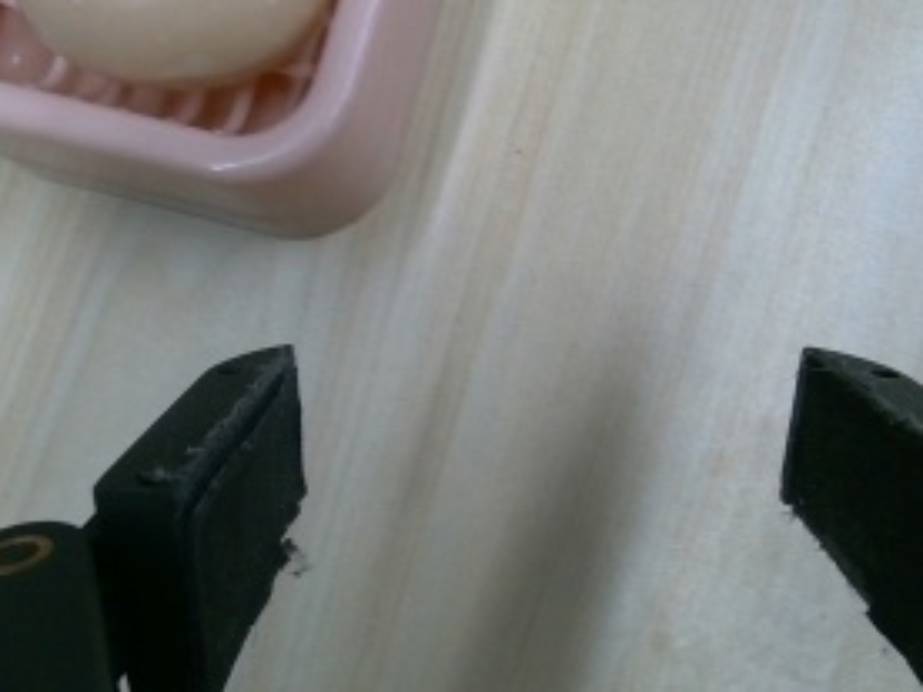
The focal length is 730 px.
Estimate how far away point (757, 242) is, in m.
0.142
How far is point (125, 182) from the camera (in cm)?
13.2
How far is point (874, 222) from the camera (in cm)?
14.2
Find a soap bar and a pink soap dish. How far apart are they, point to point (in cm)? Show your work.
Soap bar: at (158, 15), depth ≈ 10.8 cm
Pink soap dish: at (262, 155), depth ≈ 11.3 cm
Offset across the image ≈ 2.5 cm
Depth offset = 11.3 − 10.8 = 0.5 cm
Distance = √(offset across the image² + depth offset²) = √(2.5² + 0.5²) = 2.5 cm
